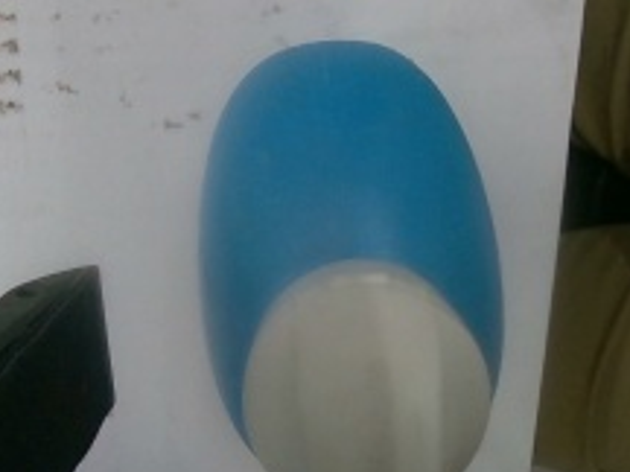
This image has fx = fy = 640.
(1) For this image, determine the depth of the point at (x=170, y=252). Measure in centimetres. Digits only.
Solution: 27.2
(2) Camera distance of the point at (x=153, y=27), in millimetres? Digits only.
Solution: 254
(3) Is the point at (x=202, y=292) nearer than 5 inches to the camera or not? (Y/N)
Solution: N
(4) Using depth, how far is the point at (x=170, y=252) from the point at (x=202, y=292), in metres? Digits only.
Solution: 0.022
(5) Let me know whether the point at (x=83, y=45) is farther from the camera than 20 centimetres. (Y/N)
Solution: Y
